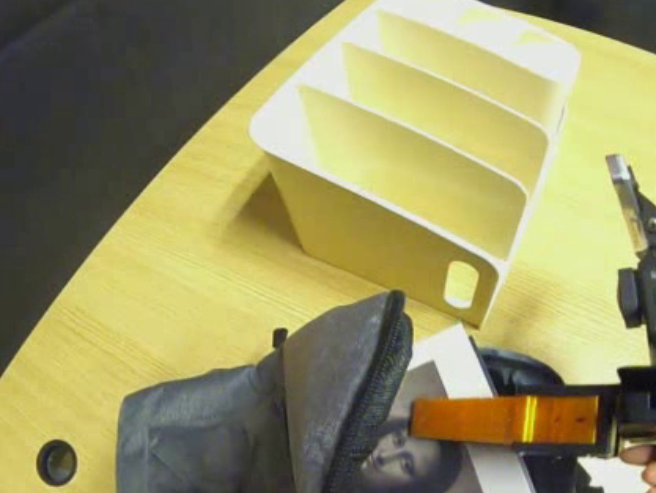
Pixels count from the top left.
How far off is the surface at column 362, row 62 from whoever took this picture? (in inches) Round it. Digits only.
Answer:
19
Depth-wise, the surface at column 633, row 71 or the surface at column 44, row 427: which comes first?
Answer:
surface at column 44, row 427
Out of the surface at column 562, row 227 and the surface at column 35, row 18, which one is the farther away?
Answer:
surface at column 562, row 227
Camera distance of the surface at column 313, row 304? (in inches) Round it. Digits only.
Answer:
20
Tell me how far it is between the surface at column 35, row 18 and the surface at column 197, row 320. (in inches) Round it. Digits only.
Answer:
15
